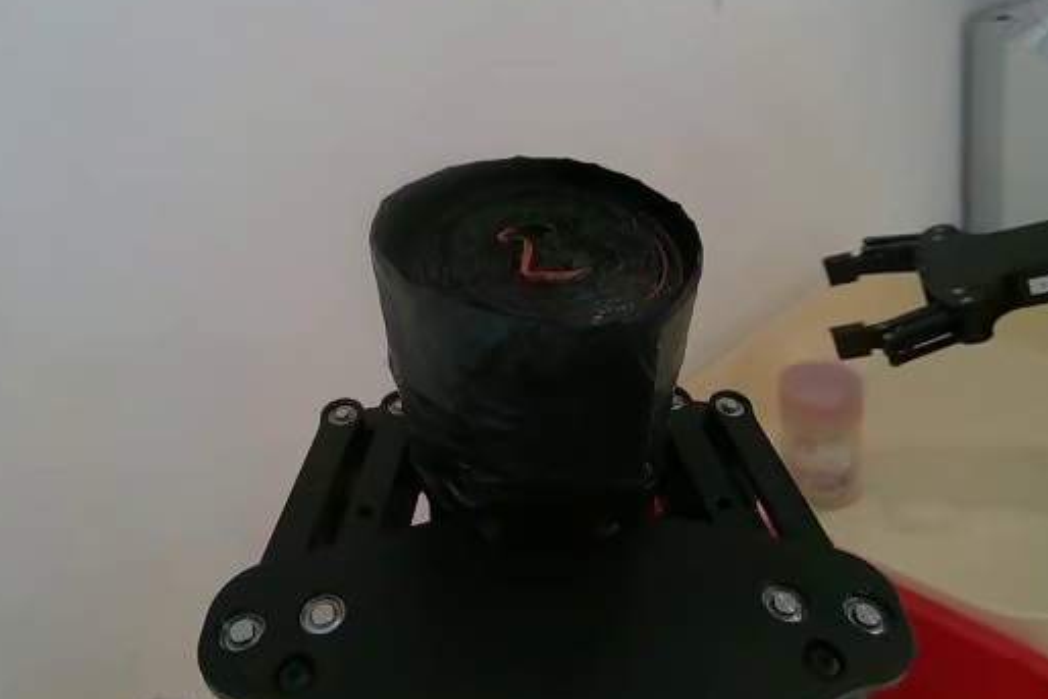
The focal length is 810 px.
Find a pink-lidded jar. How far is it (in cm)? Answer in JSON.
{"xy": [822, 396], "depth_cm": 48.2}
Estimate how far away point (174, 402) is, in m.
0.311
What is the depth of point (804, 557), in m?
0.117
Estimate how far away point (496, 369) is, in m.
0.114
